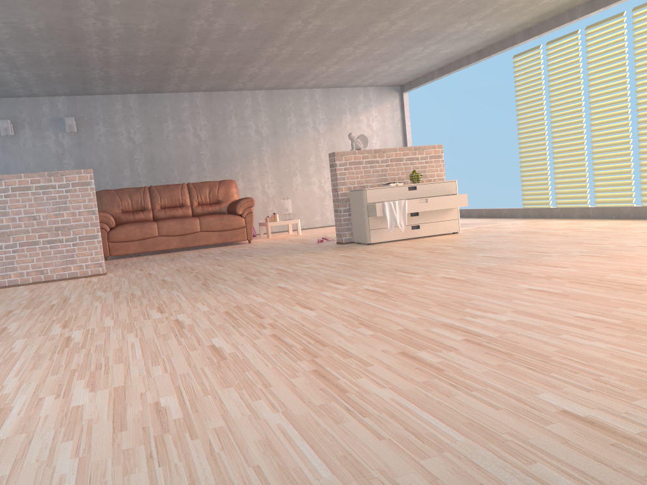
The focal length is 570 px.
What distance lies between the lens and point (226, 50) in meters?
7.08

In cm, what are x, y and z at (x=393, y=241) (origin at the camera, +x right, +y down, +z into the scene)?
(77, -1, 632)

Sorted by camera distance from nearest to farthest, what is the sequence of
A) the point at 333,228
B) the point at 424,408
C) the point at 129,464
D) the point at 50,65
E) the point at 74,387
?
the point at 129,464 → the point at 424,408 → the point at 74,387 → the point at 50,65 → the point at 333,228

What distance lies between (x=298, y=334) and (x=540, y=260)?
2162mm

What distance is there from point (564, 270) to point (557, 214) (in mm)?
4255

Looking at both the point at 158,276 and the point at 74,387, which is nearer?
the point at 74,387

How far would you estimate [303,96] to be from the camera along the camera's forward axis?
10.1m

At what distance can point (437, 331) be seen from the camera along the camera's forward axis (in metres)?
2.31

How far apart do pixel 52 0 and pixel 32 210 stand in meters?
1.90

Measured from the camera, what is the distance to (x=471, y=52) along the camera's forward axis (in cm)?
850

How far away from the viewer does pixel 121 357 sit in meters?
2.38

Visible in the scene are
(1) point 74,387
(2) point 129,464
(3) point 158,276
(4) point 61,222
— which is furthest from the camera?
(4) point 61,222

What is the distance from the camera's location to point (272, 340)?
242 cm

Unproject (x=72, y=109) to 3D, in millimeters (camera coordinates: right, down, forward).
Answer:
(-3872, -2051, 8876)

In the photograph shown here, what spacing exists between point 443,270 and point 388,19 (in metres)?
3.74

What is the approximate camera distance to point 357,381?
1.79 metres

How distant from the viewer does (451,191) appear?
651cm

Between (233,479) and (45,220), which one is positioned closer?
(233,479)

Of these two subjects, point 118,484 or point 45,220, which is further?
point 45,220

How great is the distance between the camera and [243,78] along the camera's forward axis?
28.9ft

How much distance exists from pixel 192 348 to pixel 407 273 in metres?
1.88

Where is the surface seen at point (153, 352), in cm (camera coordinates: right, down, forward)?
(-71, 46, 240)

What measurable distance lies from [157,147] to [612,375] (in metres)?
8.68
